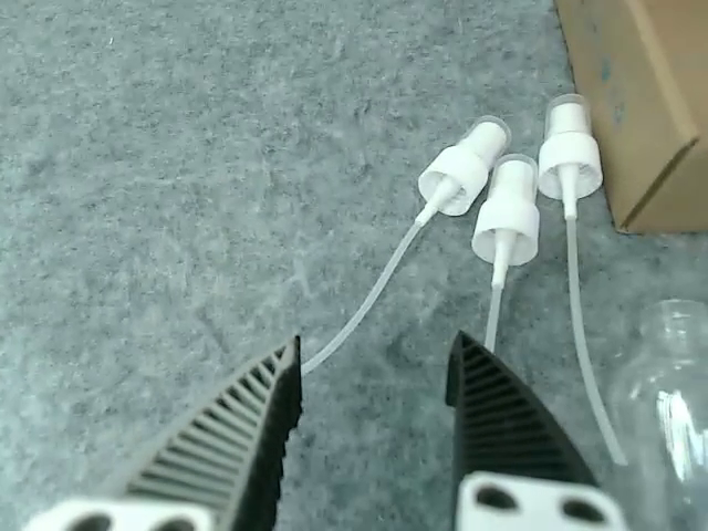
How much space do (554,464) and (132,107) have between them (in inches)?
8.92

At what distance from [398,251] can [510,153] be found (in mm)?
63

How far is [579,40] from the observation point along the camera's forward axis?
21.2 cm

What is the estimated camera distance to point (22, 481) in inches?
6.46

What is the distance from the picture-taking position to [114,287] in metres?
0.19

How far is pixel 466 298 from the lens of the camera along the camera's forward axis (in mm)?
178

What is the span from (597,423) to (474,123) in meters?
0.12

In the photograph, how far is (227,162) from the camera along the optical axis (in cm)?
21.2

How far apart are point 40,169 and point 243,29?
0.12 meters

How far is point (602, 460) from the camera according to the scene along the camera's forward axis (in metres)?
0.15

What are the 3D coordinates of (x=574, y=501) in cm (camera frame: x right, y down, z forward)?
(3.3, 3.4, 7.5)

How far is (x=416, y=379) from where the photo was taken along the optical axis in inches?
6.61

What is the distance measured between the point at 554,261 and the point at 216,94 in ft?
0.54

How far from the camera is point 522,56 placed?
224 millimetres

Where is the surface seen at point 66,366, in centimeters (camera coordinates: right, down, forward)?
(-10.3, 3.4, 18.0)

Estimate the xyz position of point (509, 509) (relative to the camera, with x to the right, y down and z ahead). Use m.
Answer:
(0.023, 0.035, 0.074)

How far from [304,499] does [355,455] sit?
20 mm

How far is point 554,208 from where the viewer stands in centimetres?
19.1
